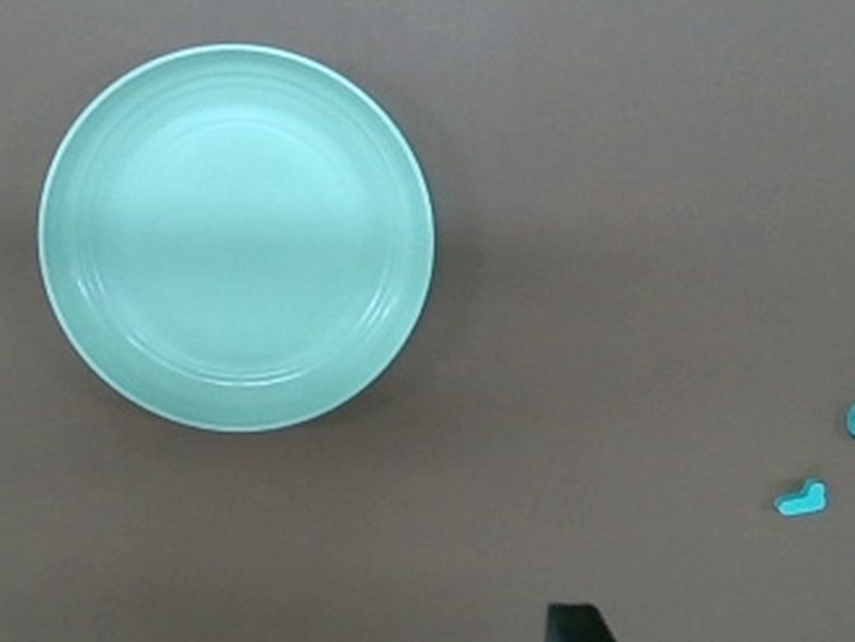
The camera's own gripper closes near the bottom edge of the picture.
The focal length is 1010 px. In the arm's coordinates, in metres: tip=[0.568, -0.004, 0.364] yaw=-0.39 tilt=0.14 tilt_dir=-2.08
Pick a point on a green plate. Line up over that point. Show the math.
Green plate: at (235, 201)
Where the gripper would land: (306, 207)
Gap right in the picture ≈ -0.037 m
Gap up in the picture ≈ 0.004 m
Picture right, in the arm's axes = (cos(yaw), sin(yaw)) = (cos(-0.39), sin(-0.39)) = (0.925, -0.380)
Picture up, in the arm's axes = (-sin(yaw), cos(yaw)) = (0.380, 0.925)
Move = gap right × picture right + gap up × picture up = -0.037 × (0.925, -0.380) + 0.004 × (0.380, 0.925) = (-0.033, 0.018) m
Goal = tip + move = (0.568, -0.004) + (-0.033, 0.018) = (0.535, 0.014) m
Distance to move = √((-0.033)² + 0.018²) = 0.038 m
Lined up before the move (within 0.02 m)? 0.038 ≥ 0.02, so no
